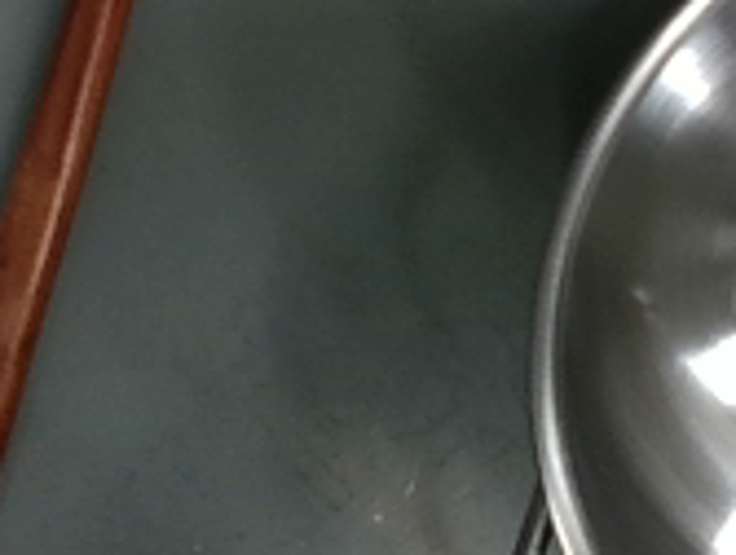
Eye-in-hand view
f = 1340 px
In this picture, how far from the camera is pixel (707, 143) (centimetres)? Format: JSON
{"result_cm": 19.6}

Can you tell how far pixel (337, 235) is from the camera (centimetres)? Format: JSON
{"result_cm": 21.1}

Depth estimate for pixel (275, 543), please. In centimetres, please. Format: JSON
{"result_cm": 22.1}

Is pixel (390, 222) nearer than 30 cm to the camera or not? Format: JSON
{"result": true}

